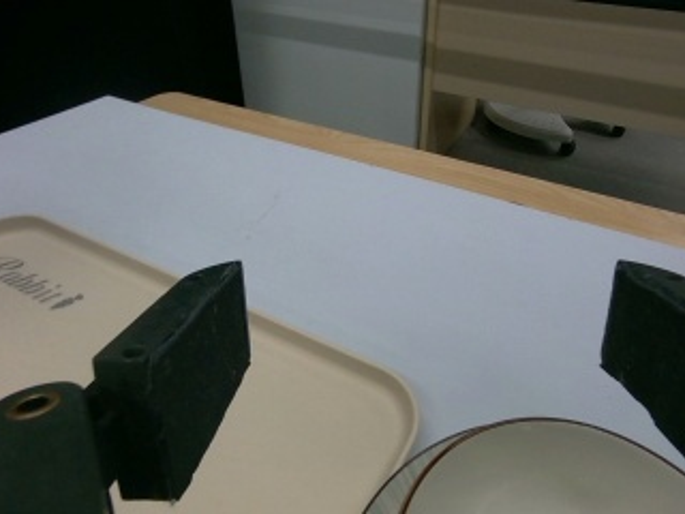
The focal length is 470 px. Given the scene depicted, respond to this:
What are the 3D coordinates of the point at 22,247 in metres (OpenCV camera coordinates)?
(-0.247, -0.007, 0.383)

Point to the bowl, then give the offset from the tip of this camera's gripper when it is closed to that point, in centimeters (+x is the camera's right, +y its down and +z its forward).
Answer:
[553, 476], offset (6.0, 7.6, 5.5)

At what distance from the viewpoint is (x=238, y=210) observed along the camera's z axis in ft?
1.365

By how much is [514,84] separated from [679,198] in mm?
699

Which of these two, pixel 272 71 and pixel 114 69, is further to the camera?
pixel 272 71

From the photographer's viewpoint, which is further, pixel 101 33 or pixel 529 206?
pixel 101 33

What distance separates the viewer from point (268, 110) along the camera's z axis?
5.690 ft

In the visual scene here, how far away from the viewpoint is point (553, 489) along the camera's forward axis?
167 mm

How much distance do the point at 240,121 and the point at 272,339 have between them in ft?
1.286

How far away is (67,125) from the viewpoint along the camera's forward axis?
0.581 meters

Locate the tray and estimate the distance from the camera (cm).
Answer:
[69,354], 29.4 cm

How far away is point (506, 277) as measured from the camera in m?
0.334

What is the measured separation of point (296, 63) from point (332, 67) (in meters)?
0.137

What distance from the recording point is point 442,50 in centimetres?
135.4

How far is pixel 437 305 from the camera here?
1.032ft

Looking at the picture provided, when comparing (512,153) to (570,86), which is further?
(512,153)

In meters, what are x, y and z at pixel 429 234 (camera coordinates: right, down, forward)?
(0.072, -0.018, 0.379)

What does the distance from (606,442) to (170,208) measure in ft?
1.238

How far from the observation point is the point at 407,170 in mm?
494
